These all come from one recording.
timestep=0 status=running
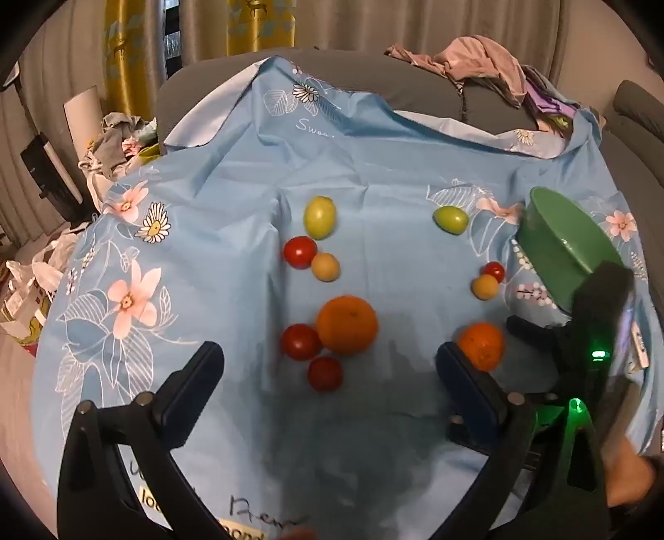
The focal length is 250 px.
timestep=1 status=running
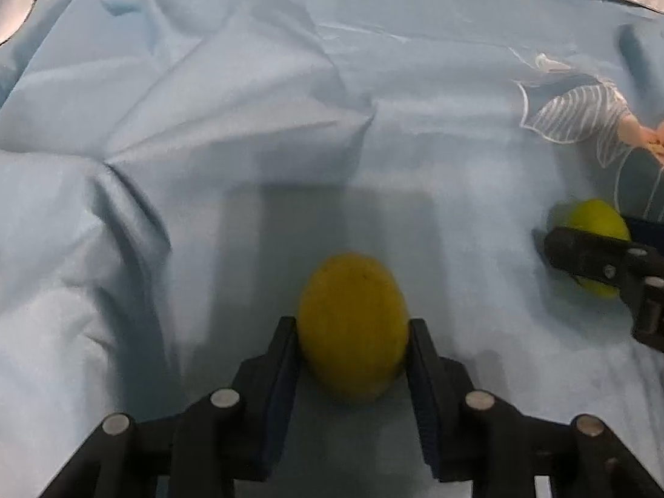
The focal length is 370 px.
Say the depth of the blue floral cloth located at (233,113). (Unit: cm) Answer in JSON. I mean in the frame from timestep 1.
{"estimate_cm": 13.3}

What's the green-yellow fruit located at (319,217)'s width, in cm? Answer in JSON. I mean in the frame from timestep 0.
{"estimate_cm": 3.6}

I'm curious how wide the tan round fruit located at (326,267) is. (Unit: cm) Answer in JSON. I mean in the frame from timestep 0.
{"estimate_cm": 2.7}

